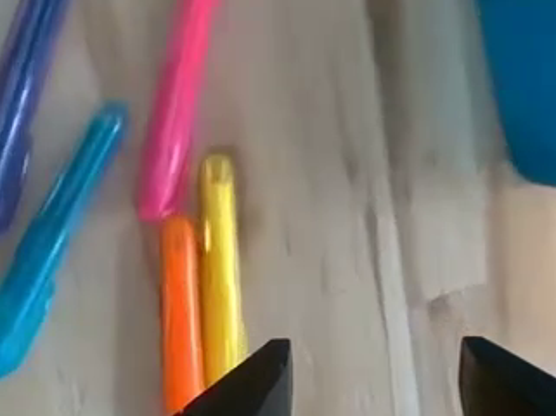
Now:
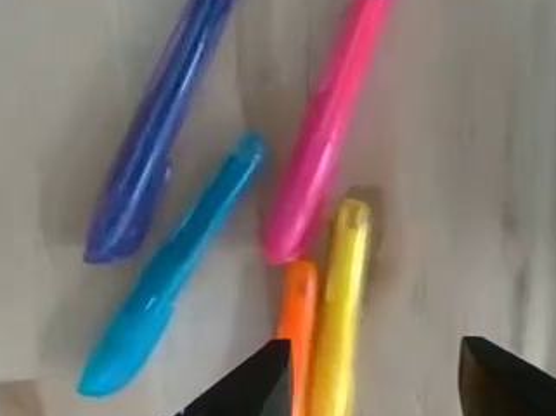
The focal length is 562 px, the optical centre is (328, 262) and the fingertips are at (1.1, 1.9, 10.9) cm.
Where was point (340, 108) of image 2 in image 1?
[189, 74]
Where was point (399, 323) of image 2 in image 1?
[273, 263]
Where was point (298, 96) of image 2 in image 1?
[147, 71]
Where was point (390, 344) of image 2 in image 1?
[269, 287]
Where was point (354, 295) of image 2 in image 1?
[230, 242]
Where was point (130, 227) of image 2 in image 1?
out of view
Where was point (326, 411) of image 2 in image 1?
[221, 359]
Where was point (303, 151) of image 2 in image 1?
[162, 114]
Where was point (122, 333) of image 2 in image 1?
[4, 312]
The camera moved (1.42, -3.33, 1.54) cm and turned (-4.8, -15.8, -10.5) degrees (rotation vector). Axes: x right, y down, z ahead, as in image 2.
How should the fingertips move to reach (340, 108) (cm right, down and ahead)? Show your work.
Same point in image 1: (189, 74)
Lens distortion: small
Without the rotation = (189, 74) rotated by (4.8, 15.8, 10.5) degrees = (385, 16)
Parallax in y = 16 − 108 = -92 px
Pixels from centre = 16 − 262 = -246 px
Depth = (focal length × move down − pixels from centre × move ahead) ÷ parallax = (562 × (-3.33) − (-246) × 1.54) ÷ (-92) = (-1871.46 − (-378.84)) ÷ (-92) = -1492.62 ÷ (-92) = 16.2 cm
Right of the camera = (x − centre x) × depth ÷ focal length = (340 − 328) × 16.2 ÷ 562 = 0.3 cm
Down from the camera = (y − centre y) × depth ÷ focal length = (108 − 262) × 16.2 ÷ 562 = -4.4 cm
From the fingertips = (right, down, depth) − fingertips = (0.3, -4.4, 16.2) − (1.1, 1.9, 10.9) = (-0.8, -6.3, 5.3) cm
Is that point where the fingertips would close? no
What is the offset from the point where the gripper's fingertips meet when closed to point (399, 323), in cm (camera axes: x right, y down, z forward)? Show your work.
Same point in image 1: (273, 263)
Lens distortion: small
Without the rotation = (273, 263) rotated by (4.8, 15.8, 10.5) degrees = (434, 220)
Parallax in y = 220 − 323 = -103 px
Pixels from centre = 220 − 262 = -42 px
Depth = (focal length × move down − pixels from centre × move ahead) ÷ parallax = (562 × (-3.33) − (-42) × 1.54) ÷ (-103) = (-1871.46 − (-64.68)) ÷ (-103) = -1806.78 ÷ (-103) = 17.5 cm
Right of the camera = (x − centre x) × depth ÷ focal length = (399 − 328) × 17.5 ÷ 562 = 2.2 cm
Down from the camera = (y − centre y) × depth ÷ focal length = (323 − 262) × 17.5 ÷ 562 = 1.9 cm
From the fingertips = (right, down, depth) − fingertips = (2.2, 1.9, 17.5) − (1.1, 1.9, 10.9) = (1.1, 0.0, 6.6) cm
Is that point where the fingertips would close? no
